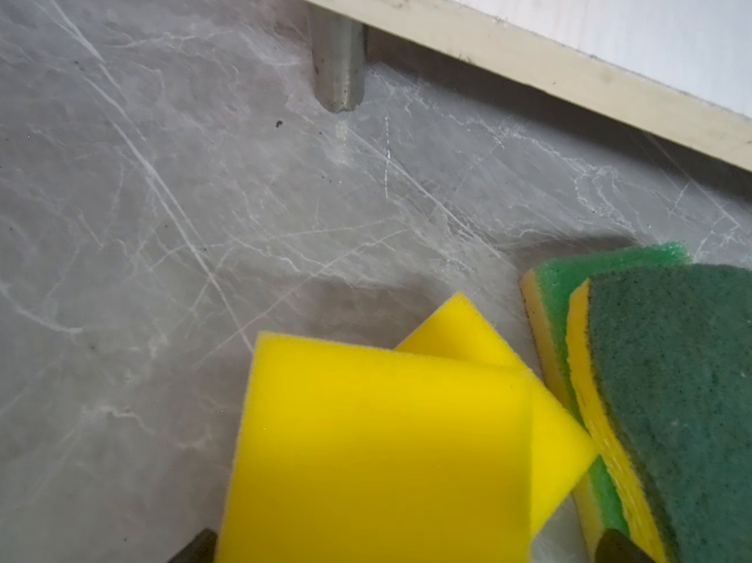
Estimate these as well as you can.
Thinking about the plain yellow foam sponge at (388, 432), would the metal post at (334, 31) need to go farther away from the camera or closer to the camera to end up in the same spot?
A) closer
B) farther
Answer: A) closer
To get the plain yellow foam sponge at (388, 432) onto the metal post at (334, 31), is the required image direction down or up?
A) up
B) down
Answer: A) up
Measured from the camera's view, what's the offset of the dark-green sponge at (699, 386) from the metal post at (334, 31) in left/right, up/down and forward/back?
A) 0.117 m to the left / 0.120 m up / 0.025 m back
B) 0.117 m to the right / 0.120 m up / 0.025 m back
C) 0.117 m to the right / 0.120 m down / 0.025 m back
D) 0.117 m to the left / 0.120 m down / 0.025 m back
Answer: C) 0.117 m to the right / 0.120 m down / 0.025 m back
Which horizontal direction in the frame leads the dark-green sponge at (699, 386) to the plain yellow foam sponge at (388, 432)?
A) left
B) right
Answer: A) left
